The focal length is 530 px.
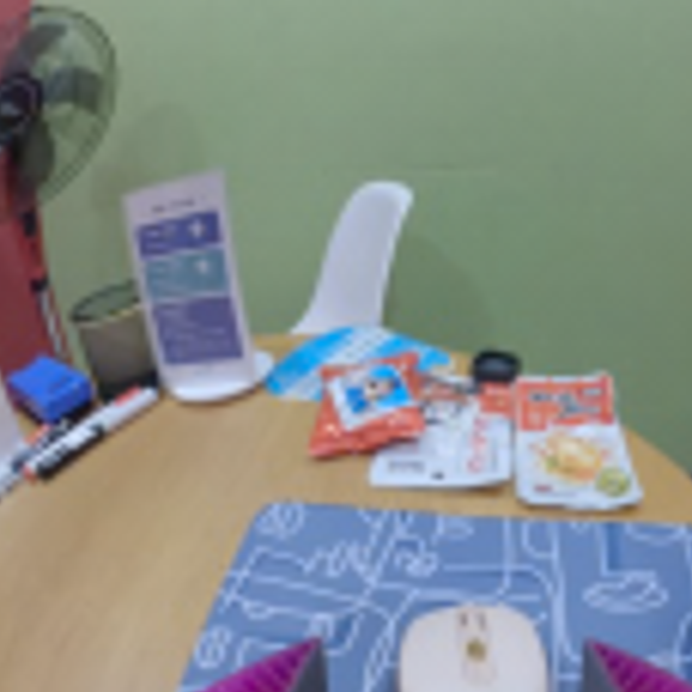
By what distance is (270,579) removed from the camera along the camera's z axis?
28.3 centimetres

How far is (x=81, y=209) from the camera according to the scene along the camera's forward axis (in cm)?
138.9

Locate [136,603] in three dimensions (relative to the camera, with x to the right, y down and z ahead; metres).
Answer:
(-0.135, 0.146, 0.279)

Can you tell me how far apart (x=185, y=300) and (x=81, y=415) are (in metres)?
0.170

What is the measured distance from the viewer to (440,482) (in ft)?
1.122

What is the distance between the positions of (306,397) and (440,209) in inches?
31.98

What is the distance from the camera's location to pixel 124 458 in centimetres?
42.1

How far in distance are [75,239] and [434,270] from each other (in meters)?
1.063

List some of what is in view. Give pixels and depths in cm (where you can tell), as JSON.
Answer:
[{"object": "white chair", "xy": [349, 264], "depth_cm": 96.4}, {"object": "round wooden table", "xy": [75, 555], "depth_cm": 32.0}, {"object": "fan", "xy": [21, 112]}, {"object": "sign card", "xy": [185, 282], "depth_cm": 45.3}, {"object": "dark blue patterned mouse mat", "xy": [452, 579], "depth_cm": 26.8}, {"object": "packet", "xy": [573, 446], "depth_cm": 36.2}]

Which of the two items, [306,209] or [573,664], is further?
[306,209]

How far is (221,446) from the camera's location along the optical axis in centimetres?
41.9

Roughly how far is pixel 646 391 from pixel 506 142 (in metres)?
0.715

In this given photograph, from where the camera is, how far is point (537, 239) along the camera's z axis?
112.9 cm

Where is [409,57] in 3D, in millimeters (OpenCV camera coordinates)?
(102, -634, 1024)

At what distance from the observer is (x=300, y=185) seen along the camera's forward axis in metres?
1.220

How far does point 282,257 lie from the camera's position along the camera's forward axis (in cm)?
131.9

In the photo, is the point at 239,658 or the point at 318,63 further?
the point at 318,63

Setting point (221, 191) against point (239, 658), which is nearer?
point (239, 658)
